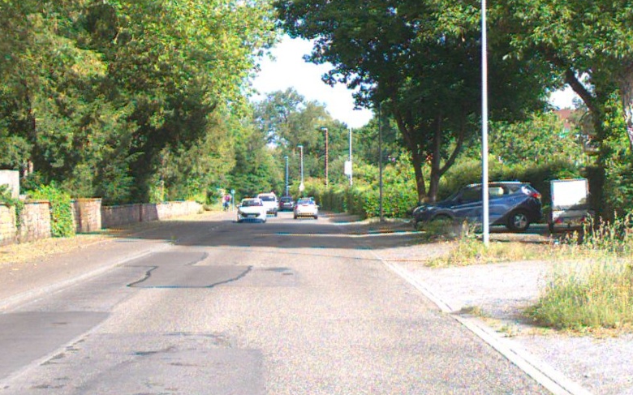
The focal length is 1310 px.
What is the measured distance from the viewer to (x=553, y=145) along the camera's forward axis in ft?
212

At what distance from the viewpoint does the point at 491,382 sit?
10.8m

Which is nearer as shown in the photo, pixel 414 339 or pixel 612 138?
pixel 414 339

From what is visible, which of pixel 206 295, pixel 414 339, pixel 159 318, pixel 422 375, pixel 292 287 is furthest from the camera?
pixel 292 287

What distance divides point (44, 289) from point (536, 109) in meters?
39.2

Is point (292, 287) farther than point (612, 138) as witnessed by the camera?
No

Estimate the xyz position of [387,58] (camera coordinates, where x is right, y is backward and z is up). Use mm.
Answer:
(3048, -56021, 5669)

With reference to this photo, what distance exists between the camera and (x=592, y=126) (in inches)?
1827

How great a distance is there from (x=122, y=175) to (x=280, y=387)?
58432mm

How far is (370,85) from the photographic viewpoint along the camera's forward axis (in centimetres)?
6198

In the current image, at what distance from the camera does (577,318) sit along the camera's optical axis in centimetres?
1457

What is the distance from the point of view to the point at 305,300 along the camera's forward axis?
62.4 feet

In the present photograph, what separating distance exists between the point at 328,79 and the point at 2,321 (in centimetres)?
4451

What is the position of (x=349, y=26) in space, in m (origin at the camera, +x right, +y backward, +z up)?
(1.18, -46.57, 5.81)

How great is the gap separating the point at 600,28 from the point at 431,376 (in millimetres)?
23172

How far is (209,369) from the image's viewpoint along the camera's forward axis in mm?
11354

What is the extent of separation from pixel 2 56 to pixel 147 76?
34132 mm

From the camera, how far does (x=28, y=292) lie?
19834 millimetres

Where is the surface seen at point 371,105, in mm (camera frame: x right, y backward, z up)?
(2439, -58658, 3948)

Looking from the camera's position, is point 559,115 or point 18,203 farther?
point 559,115

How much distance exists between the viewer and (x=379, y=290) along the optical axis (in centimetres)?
2077

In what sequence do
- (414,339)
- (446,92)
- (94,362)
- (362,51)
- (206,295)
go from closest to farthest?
(94,362) < (414,339) < (206,295) < (362,51) < (446,92)

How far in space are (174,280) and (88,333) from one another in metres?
8.93
